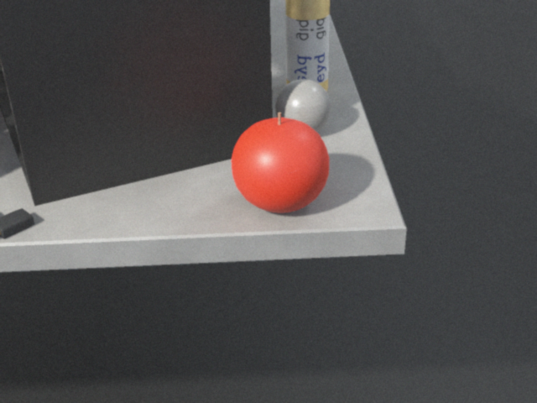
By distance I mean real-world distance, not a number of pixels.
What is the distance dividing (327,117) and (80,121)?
24.5cm

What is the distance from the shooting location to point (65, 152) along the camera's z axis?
25.18 inches

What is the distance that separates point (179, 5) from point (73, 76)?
4.23 inches

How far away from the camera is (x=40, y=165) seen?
0.636 m

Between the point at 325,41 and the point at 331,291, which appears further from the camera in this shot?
the point at 331,291

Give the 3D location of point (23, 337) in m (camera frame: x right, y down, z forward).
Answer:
(-0.474, 0.264, 1.425)

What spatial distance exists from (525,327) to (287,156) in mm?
998

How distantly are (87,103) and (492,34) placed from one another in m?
2.458

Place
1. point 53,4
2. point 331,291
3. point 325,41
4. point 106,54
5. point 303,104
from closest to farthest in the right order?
1. point 53,4
2. point 106,54
3. point 303,104
4. point 325,41
5. point 331,291

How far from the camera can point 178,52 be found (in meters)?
0.639

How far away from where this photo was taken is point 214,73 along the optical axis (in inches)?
26.14

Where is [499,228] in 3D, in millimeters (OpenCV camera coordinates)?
(535, 63, 1700)

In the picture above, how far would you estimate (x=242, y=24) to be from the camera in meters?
0.653

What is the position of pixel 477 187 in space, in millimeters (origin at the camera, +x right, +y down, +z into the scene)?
(527, -35, 1856)

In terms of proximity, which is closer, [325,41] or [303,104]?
[303,104]

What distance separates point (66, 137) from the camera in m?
0.634

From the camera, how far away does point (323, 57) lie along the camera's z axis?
0.818 m

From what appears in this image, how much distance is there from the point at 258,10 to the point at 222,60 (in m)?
0.054

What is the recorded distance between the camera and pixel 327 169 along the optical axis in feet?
2.012

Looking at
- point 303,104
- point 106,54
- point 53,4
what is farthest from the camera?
point 303,104

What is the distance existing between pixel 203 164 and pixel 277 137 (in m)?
0.134

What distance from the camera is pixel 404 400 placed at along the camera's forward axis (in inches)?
49.89

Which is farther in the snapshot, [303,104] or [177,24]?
[303,104]
